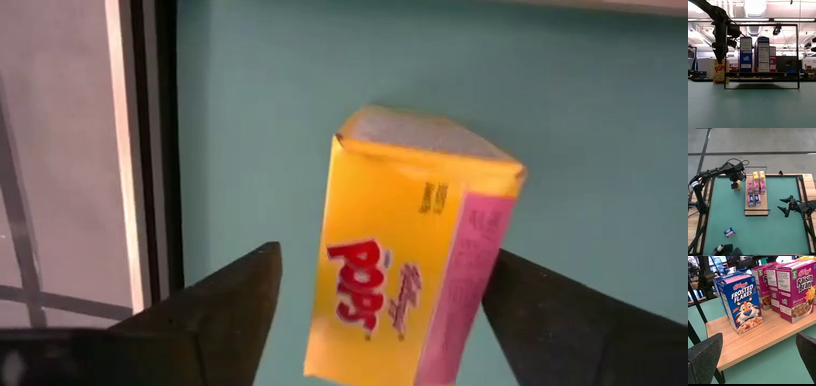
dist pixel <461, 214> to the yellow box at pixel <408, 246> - 1.4 cm
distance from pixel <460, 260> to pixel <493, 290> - 2.0 cm
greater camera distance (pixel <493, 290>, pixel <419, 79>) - pixel <419, 79>
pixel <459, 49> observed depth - 17.8 cm
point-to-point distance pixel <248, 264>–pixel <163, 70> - 15.0 cm
